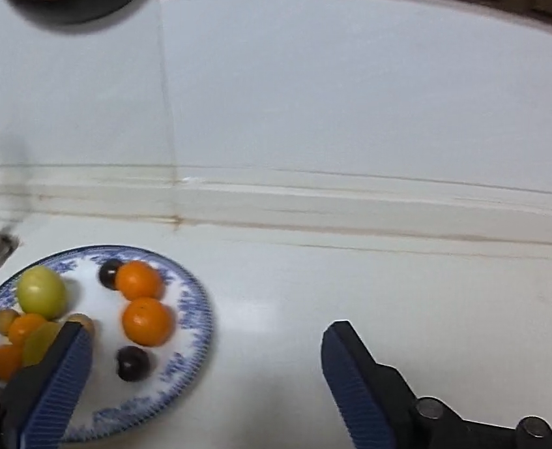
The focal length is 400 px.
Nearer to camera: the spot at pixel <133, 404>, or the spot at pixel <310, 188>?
the spot at pixel <133, 404>
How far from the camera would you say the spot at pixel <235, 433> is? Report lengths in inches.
roughly 9.6 inches
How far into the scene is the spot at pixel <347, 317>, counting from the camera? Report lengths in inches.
roughly 13.2 inches
